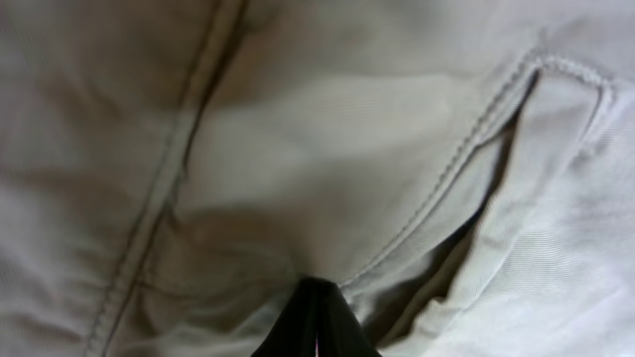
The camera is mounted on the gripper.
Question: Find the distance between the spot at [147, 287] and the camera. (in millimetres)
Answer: Approximately 96 mm

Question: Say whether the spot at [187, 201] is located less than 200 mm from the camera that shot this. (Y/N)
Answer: Y

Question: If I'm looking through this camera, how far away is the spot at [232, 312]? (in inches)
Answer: Approximately 4.0 in

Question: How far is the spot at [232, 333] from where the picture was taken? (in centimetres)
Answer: Approximately 10.3 cm

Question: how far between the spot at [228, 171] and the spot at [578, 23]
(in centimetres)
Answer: Approximately 9.9 cm

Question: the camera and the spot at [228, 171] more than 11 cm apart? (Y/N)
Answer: N

